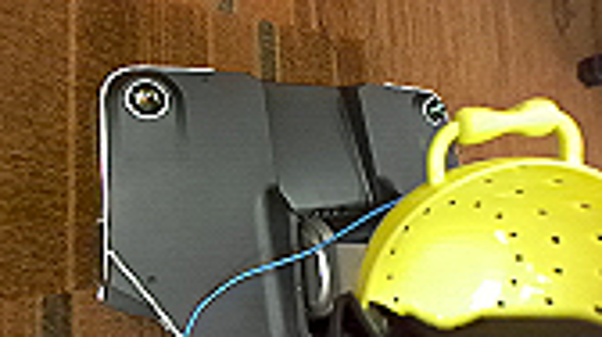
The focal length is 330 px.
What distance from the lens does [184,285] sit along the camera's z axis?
15.78 inches

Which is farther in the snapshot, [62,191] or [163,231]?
[62,191]

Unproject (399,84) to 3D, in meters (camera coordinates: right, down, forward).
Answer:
(0.318, -0.273, 1.049)

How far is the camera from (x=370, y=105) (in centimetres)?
61.2

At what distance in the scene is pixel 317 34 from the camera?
93.4cm

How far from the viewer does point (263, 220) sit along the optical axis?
450mm

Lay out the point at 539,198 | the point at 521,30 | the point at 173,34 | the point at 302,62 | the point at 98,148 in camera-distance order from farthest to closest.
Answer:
1. the point at 521,30
2. the point at 302,62
3. the point at 173,34
4. the point at 98,148
5. the point at 539,198

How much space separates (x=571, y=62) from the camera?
152.9 cm

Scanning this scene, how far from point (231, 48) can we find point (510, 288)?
79.7 centimetres

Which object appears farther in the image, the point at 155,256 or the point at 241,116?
the point at 241,116

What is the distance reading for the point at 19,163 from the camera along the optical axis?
0.594 meters

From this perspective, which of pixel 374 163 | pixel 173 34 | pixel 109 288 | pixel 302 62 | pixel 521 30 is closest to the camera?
pixel 109 288

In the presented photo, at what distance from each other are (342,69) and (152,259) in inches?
29.60

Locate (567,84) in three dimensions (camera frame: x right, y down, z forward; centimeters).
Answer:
(122.6, -38.8, 149.1)

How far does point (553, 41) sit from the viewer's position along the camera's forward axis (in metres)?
1.527

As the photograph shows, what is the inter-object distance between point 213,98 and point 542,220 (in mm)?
430

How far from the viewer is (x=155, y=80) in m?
0.451

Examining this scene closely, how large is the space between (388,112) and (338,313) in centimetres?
56.0

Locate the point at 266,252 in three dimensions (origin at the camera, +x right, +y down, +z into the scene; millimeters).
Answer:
(-46, 113, 437)

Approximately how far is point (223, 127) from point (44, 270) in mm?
445

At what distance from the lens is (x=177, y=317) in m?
0.389

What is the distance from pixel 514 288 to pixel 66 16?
0.853 metres

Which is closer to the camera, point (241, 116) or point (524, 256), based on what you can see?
point (524, 256)
